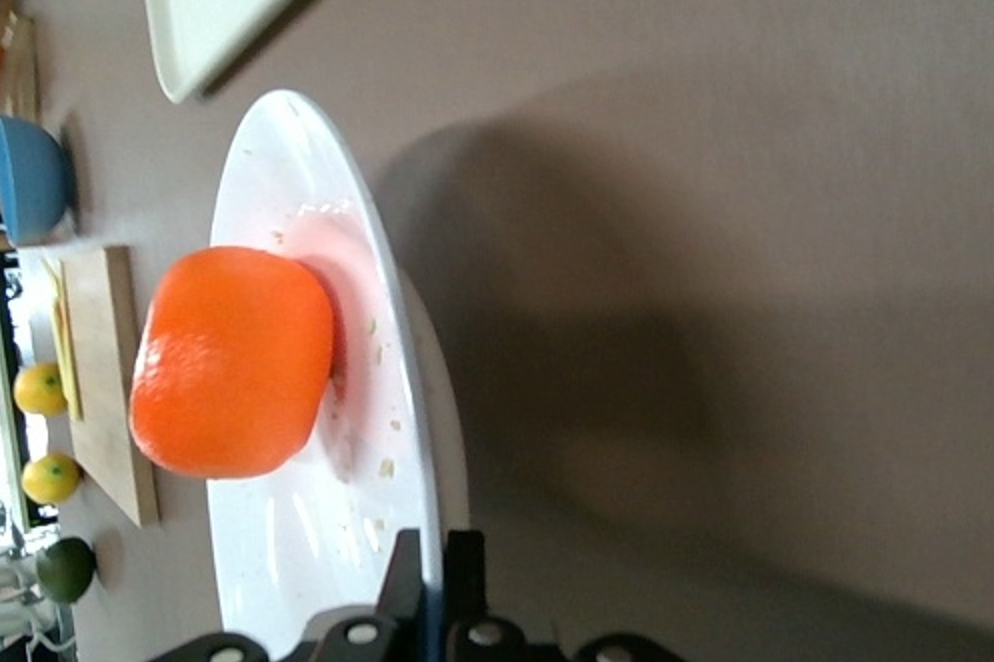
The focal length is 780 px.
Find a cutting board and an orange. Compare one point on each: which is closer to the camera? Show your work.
Cutting board: pixel (99, 275), depth: about 64.8 cm
Orange: pixel (233, 373), depth: about 23.7 cm
Comparison: 23.7 < 64.8
Closer to the camera: orange
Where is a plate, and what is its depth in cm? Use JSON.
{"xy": [303, 535], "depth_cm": 28.8}
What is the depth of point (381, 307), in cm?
23.1
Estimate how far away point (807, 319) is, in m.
0.155
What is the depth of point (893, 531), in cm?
14.5
